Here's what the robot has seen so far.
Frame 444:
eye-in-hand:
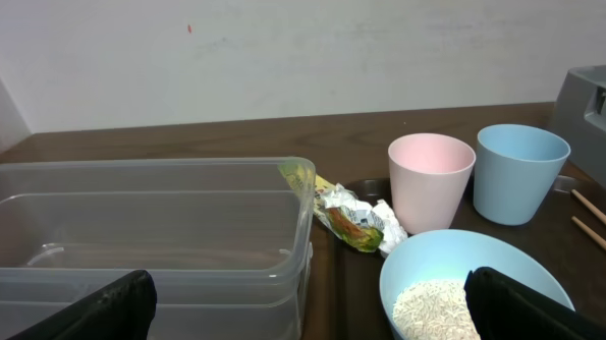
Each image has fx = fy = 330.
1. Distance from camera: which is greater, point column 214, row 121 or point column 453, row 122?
Point column 214, row 121 is further away.
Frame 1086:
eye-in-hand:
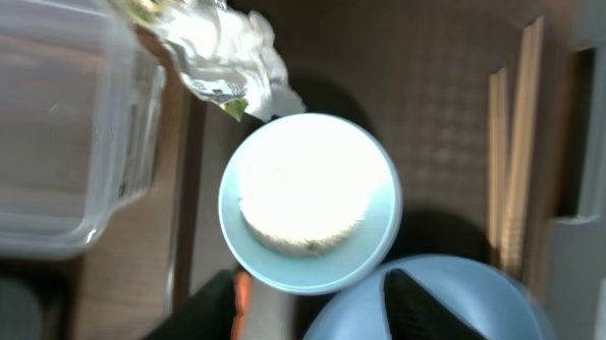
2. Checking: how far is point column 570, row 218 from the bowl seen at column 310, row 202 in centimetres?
~21.6 centimeters
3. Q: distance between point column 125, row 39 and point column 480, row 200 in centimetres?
Around 28.2 centimeters, point to point.
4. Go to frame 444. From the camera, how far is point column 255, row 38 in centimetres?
It's roughly 54.6 centimeters from the lens.
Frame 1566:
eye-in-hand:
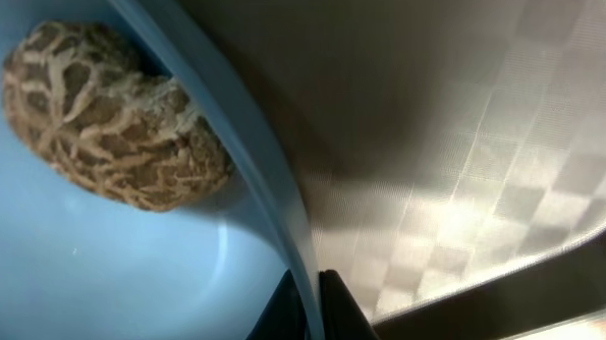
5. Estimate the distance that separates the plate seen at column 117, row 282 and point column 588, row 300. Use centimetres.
Best guess: 16.7 centimeters.
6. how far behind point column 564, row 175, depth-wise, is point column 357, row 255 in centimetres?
Roughly 2.4 centimeters.
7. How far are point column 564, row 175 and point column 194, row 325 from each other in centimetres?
roughly 13.4 centimeters
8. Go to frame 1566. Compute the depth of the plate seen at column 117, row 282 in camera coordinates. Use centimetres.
Roughly 13.3 centimeters from the viewpoint.
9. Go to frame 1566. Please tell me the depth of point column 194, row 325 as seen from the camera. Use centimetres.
Maybe 12.8 centimeters.
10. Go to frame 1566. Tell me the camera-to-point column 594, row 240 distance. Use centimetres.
Approximately 9.4 centimeters.
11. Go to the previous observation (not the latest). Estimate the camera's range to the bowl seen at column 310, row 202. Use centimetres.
25.4 centimeters, roughly.
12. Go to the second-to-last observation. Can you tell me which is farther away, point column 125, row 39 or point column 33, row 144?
Point column 33, row 144 is further away.
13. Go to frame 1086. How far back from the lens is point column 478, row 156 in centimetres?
27.5 centimeters.
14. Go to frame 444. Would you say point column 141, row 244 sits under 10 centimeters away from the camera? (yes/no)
No.
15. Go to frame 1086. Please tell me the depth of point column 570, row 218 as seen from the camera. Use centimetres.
Depth: 26.4 centimeters.
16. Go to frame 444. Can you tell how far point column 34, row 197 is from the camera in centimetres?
It's 34.0 centimeters away.
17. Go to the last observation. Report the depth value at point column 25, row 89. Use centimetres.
Close to 8.8 centimeters.
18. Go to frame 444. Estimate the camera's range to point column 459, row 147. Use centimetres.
Point column 459, row 147 sits about 30.5 centimeters away.
